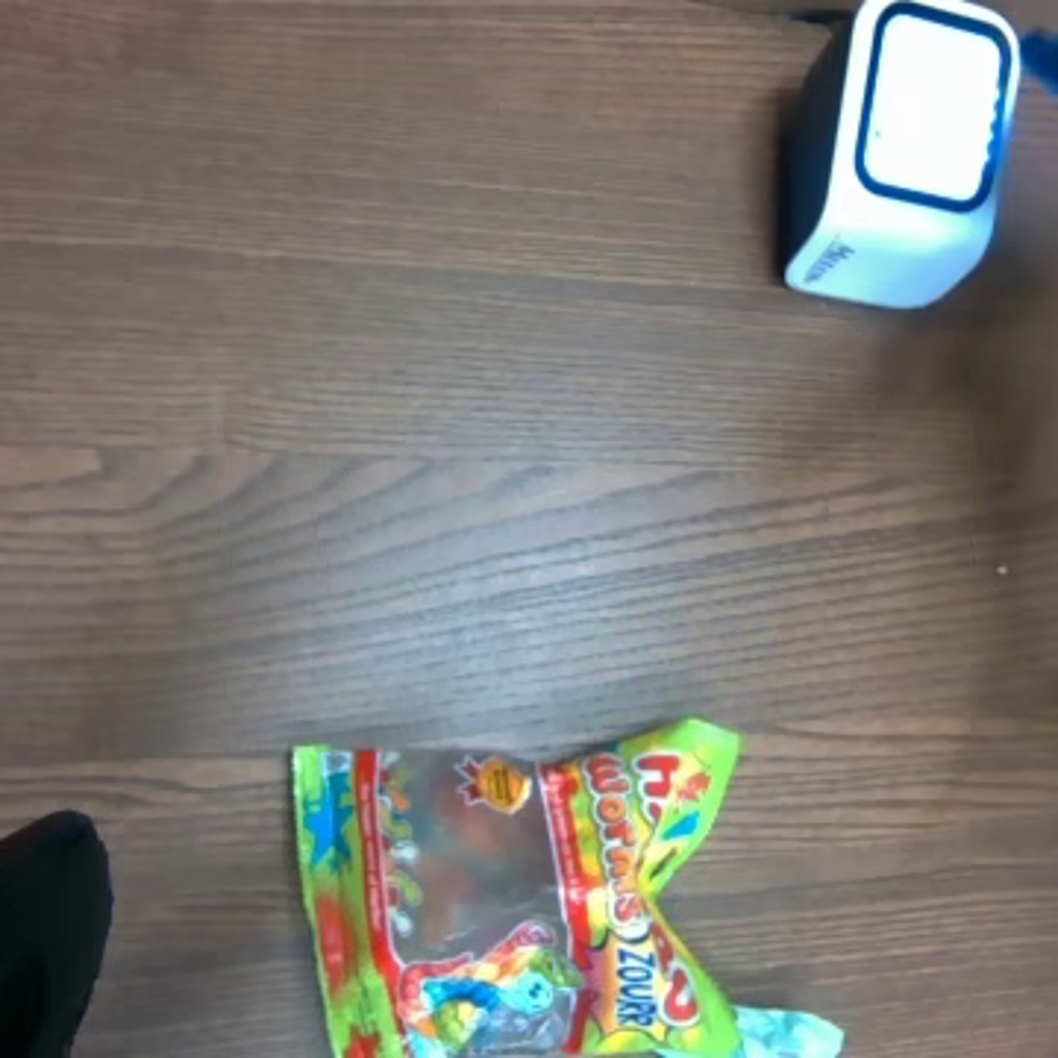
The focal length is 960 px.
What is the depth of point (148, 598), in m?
0.38
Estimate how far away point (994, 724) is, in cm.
47.7
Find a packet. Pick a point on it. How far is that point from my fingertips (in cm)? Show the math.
Where the fingertips would meet: at (590, 869), depth ~ 9.5 cm
Packet: at (492, 862), depth ~ 35.8 cm
Forward = object depth - fingertip depth = 35.8 - 9.5 = 26.3 cm
Right of the fingertips ~ -4.0 cm
Down from the fingertips ~ 9.0 cm
Distance = sqrt(forward**2 + right**2 + down**2) = sqrt(26.3**2 + (-4.0)**2 + 9.0**2) = 28.1 cm
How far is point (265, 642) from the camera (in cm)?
38.8
